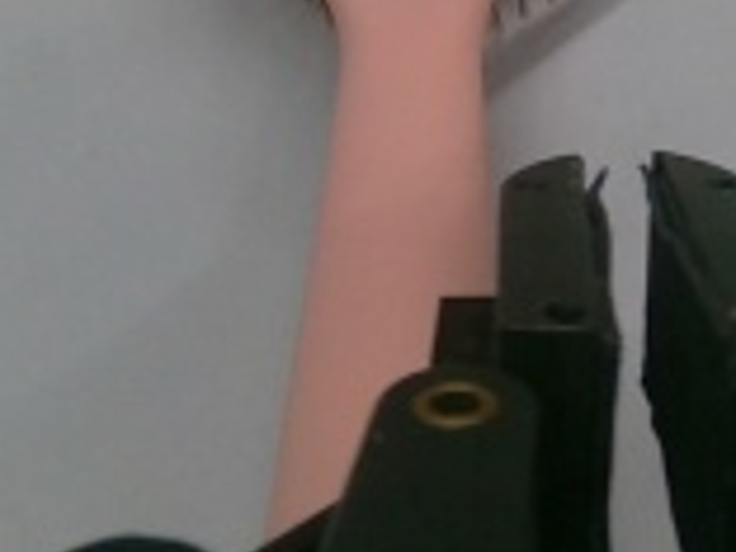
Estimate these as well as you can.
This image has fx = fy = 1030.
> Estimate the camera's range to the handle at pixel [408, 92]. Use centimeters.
13.5
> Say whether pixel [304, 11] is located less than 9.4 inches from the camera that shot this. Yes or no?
yes
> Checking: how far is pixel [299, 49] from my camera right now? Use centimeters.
16.8
